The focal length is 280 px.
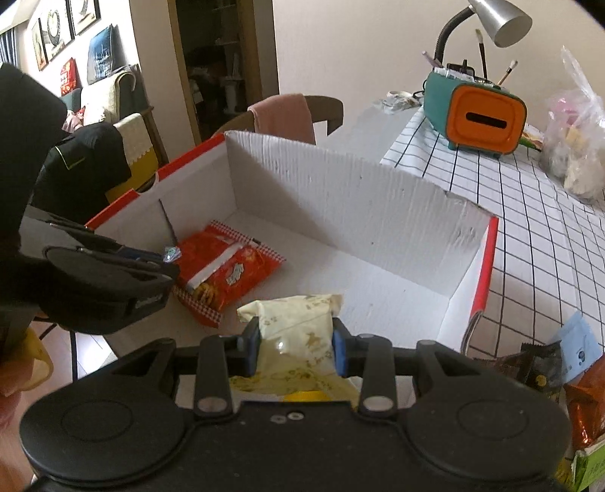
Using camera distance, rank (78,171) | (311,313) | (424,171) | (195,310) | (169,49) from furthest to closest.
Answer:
(169,49), (78,171), (424,171), (195,310), (311,313)

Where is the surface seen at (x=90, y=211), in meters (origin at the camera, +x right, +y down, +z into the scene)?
(-1.088, -0.241, 1.172)

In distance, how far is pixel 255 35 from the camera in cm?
187.2

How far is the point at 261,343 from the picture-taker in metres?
0.116

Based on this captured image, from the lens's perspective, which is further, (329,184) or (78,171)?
(78,171)

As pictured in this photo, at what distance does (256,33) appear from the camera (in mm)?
1870

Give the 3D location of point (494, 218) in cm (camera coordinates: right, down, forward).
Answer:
(14.2, -2.8, 16.6)

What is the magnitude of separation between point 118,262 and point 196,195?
169mm

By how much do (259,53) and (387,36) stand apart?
1864 mm

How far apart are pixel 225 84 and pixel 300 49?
2153 millimetres

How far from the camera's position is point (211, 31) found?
84.13 inches

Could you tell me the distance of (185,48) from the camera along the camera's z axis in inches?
84.96

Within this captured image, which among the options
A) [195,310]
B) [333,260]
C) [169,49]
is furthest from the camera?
[169,49]

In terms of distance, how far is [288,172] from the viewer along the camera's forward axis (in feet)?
0.881

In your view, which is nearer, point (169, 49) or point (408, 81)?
point (408, 81)

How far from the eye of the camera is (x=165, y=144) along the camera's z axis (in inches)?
65.89

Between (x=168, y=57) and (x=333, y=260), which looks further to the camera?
(x=168, y=57)

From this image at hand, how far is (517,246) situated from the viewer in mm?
290

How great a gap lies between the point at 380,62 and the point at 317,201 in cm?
81.1

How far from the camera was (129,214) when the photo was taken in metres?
0.217

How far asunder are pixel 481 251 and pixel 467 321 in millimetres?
69

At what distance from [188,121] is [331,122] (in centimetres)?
154.9

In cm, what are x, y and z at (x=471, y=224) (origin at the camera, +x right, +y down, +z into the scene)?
(13.2, -2.5, 18.3)
